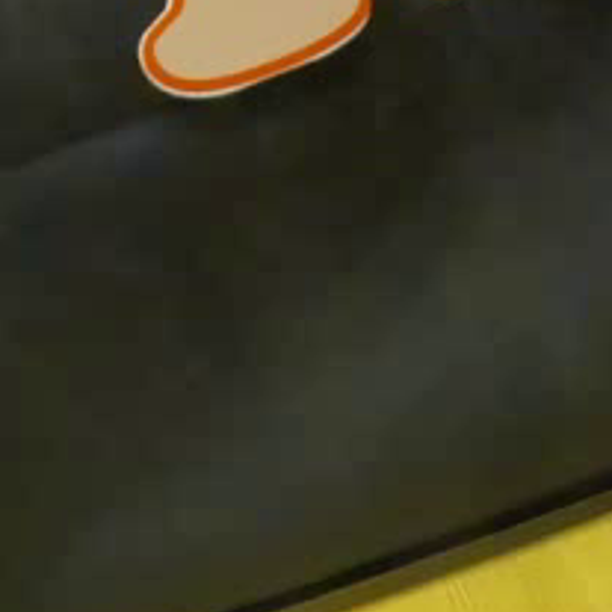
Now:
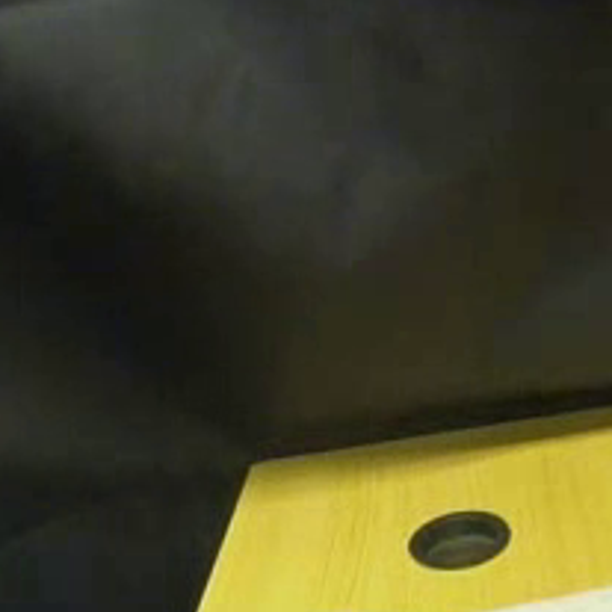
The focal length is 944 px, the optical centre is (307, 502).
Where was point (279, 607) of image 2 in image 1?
out of view
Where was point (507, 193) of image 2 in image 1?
out of view
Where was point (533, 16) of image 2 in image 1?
out of view
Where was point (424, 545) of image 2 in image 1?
out of view
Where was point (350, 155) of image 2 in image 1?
out of view
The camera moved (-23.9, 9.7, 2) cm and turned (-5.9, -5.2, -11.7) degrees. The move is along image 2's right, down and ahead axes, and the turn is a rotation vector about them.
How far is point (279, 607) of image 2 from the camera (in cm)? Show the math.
Match in image 1: out of view, so can't triangulate
Depth by eye ≈ 47.5 cm
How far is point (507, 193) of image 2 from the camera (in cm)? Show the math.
Match in image 1: out of view, so can't triangulate
Depth by eye ≈ 46.9 cm
